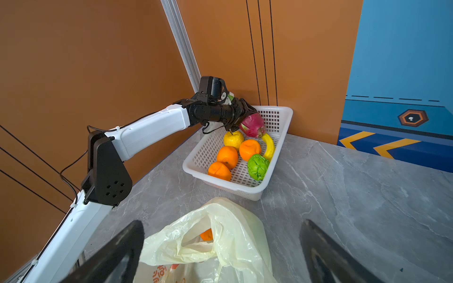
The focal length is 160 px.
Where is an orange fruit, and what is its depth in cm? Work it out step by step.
Position in the image: (219, 171)
Edges: (209, 167), (230, 173)
Span in the image = sqrt((230 - 209)**2 + (173 - 167)**2) = 22 px
Real span ~ 6.8 cm
Depth = focal length * real span / span in the image = 160 * 6.8 / 22 = 49.5 cm
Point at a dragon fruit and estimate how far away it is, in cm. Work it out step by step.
Position in the image: (252, 127)
Edges: (247, 116), (260, 137)
Span in the image = sqrt((260 - 247)**2 + (137 - 116)**2) = 25 px
Real span ~ 9.5 cm
Depth = focal length * real span / span in the image = 160 * 9.5 / 25 = 60.8 cm
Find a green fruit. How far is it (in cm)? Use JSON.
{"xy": [258, 163], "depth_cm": 46.0}
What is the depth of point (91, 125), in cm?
55.6
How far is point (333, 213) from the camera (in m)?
0.38
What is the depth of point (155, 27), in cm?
63.2
